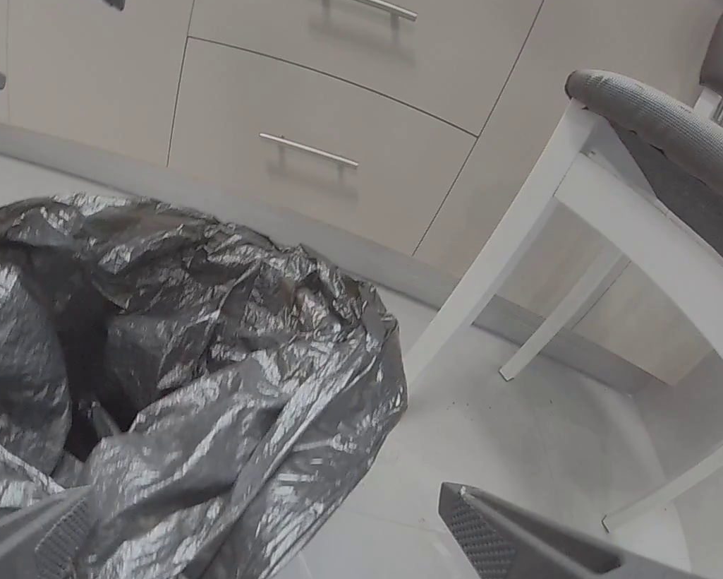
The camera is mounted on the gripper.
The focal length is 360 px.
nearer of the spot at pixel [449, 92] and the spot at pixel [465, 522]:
The spot at pixel [465, 522]
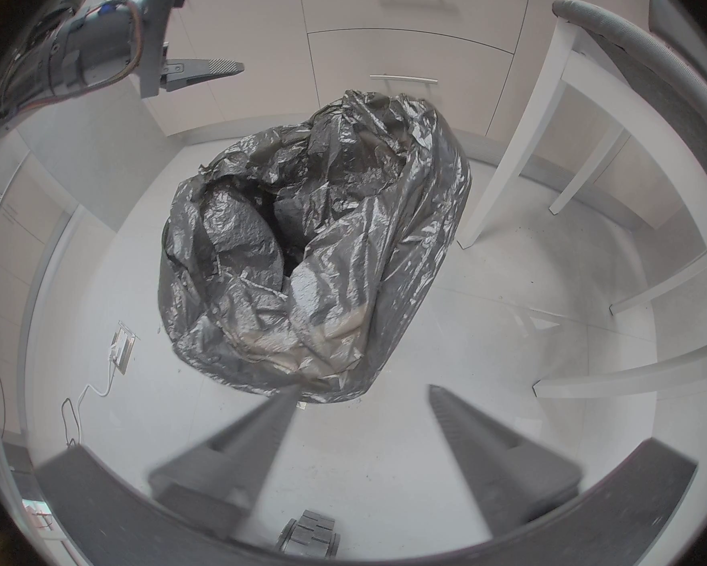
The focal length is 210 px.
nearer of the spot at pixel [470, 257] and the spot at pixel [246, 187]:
The spot at pixel [246, 187]
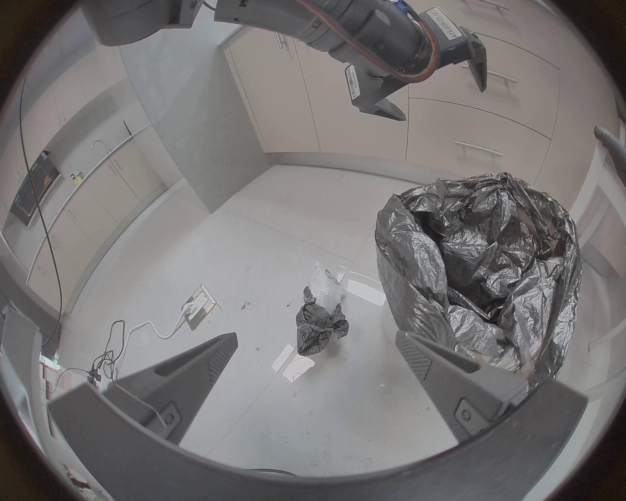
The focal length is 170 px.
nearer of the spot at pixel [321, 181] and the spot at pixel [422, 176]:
The spot at pixel [422, 176]
